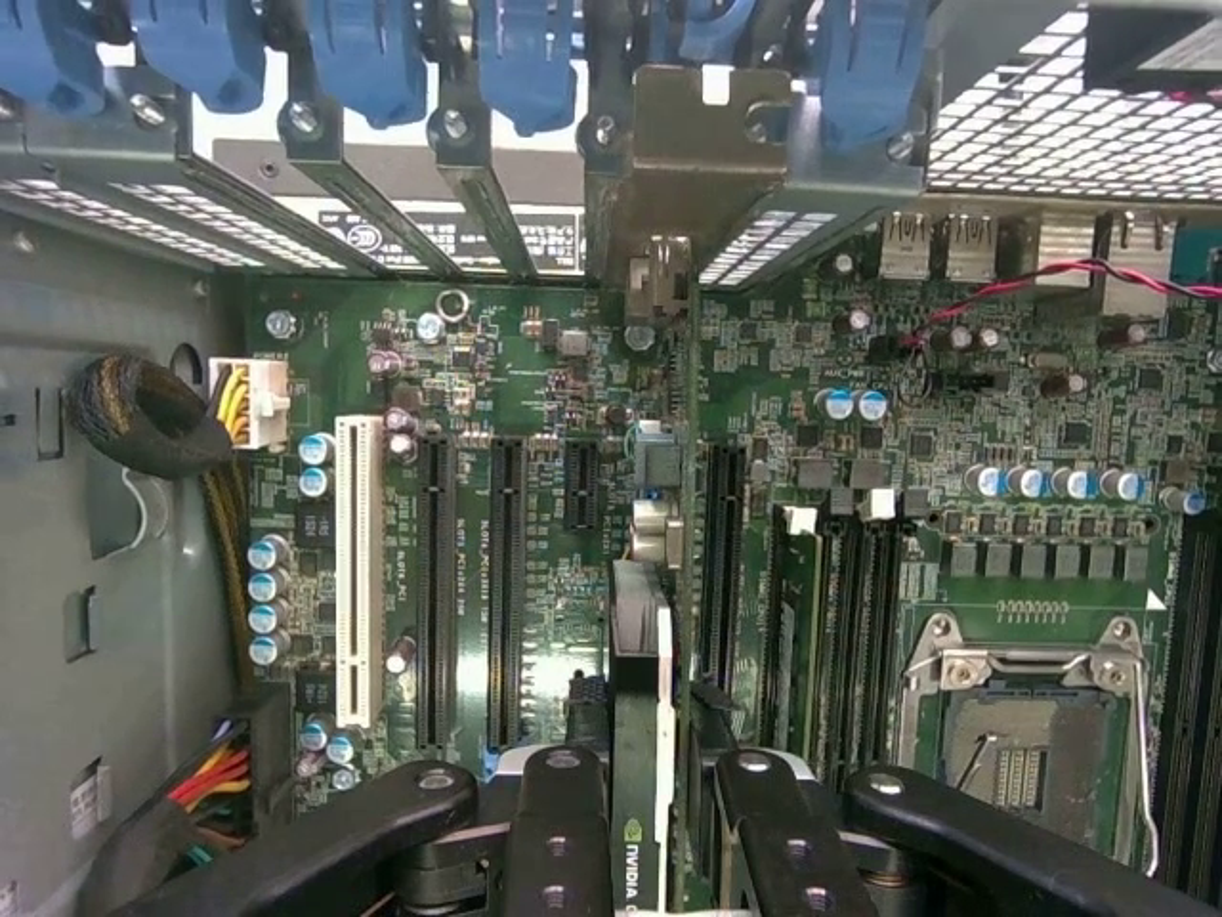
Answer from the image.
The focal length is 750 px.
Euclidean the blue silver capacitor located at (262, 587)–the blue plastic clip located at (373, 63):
6.4 inches
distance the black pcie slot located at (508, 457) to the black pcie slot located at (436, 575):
1.6 inches
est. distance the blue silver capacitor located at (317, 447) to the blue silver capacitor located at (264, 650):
2.4 inches
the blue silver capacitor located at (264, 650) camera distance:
8.3 inches
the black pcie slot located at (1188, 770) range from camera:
9.0 inches
